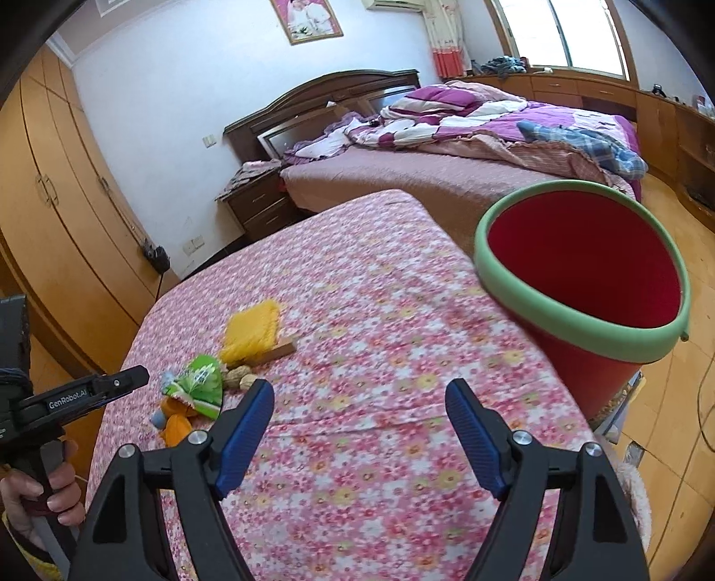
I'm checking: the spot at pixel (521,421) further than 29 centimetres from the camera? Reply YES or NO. NO.
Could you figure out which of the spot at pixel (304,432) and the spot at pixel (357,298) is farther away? The spot at pixel (357,298).
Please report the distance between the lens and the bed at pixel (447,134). 80.9 centimetres.
